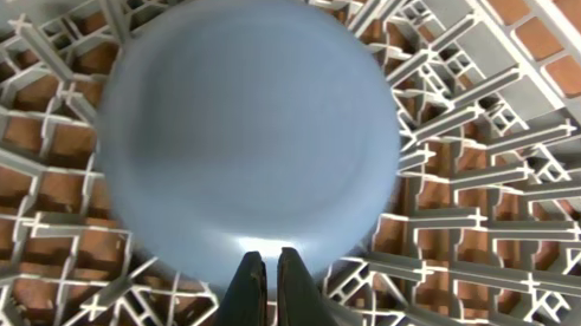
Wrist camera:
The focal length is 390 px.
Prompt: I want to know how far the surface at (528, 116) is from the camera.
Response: 365 mm

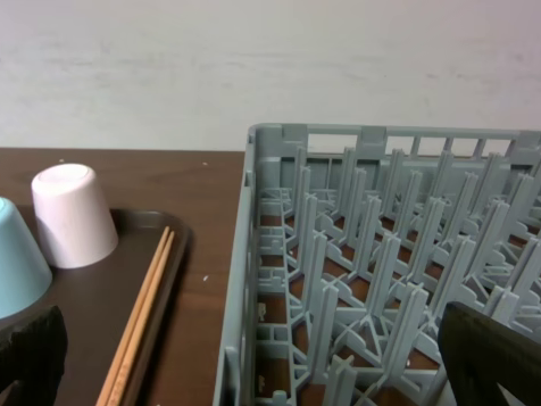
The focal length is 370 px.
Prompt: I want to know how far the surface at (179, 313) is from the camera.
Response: 311 mm

